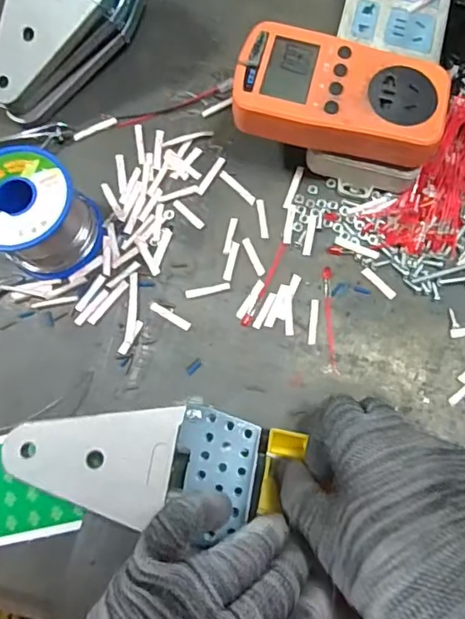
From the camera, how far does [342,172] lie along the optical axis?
1.146 ft

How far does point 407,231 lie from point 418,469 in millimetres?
167

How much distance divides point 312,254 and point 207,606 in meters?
0.209

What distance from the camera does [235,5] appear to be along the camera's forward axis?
413mm

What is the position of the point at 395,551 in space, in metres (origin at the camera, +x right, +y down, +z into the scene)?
(0.070, 0.102, 0.233)

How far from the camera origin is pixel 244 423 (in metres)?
0.309

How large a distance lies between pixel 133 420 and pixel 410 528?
155 millimetres

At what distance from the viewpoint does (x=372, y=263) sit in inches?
13.89

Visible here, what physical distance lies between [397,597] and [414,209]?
22.7 centimetres

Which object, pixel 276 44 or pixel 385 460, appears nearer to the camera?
pixel 385 460

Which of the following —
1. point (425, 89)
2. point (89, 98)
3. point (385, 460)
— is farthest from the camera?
point (89, 98)

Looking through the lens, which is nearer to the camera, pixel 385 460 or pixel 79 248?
pixel 385 460

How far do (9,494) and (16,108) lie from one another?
0.847 ft

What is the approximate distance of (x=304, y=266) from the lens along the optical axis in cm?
35.8

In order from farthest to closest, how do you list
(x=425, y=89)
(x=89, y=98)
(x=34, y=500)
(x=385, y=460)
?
(x=89, y=98)
(x=34, y=500)
(x=425, y=89)
(x=385, y=460)

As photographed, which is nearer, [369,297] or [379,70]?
[379,70]

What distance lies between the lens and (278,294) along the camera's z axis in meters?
0.355

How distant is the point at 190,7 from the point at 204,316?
10.03 inches

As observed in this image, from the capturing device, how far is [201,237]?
370 mm

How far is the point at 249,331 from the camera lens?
1.157ft

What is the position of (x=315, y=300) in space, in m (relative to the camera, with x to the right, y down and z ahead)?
(0.055, -0.006, 0.352)

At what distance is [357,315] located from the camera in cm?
34.8

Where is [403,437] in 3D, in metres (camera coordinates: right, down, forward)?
(0.080, 0.059, 0.252)
